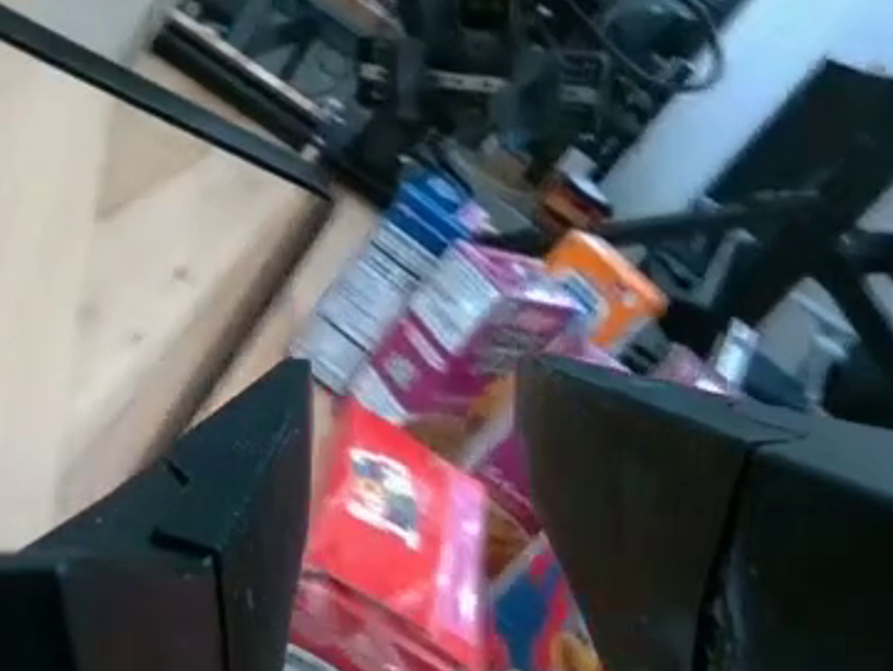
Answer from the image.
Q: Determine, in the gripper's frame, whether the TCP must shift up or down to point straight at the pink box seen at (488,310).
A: down
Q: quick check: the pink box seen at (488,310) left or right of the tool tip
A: right
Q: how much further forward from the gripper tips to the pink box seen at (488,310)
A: around 256 mm
